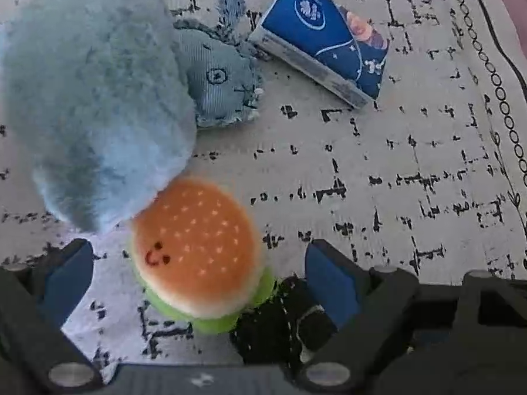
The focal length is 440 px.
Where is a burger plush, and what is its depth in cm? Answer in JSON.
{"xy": [198, 246], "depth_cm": 14.1}
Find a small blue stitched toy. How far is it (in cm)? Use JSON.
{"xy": [223, 78], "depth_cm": 20.2}
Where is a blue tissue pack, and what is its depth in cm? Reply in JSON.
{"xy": [327, 40], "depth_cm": 21.3}
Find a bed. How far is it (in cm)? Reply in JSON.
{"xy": [321, 162], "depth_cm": 21.4}
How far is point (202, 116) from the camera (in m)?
0.20
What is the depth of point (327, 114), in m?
0.23
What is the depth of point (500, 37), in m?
0.30
